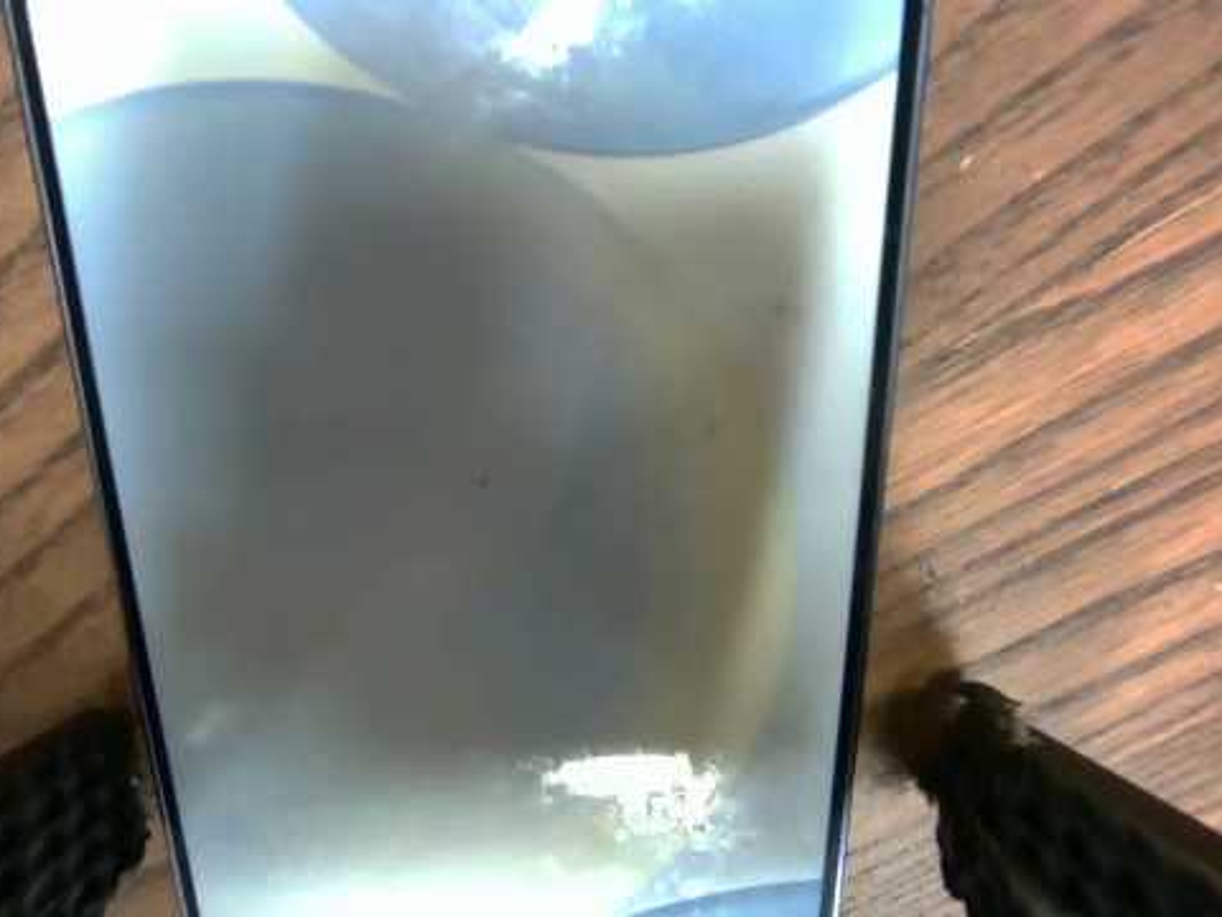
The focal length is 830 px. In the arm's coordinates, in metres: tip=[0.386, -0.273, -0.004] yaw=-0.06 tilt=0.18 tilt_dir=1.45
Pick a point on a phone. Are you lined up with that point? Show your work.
Phone: at (479, 243)
Where the gripper would land: (505, 752)
Offset right in the image ≈ -0.003 m
Offset up in the image ≈ 0.057 m
Image right, in the arm's axes = (cos(yaw), sin(yaw)) = (cos(-0.06), sin(-0.06)) = (0.998, -0.060)
Image up, in the arm's axes = (-sin(yaw), cos(yaw)) = (0.060, 0.998)
Move = offset right × image right + offset up × image up = -0.003 × (0.998, -0.060) + 0.057 × (0.060, 0.998) = (0.000, 0.057) m
New position = tip + move = (0.386, -0.273) + (0.000, 0.057) = (0.386, -0.216) m
Length of the move = √(0.000² + 0.057²) = 0.057 m
Lined up (within 0.02 m)? 0.057 ≥ 0.02, so no
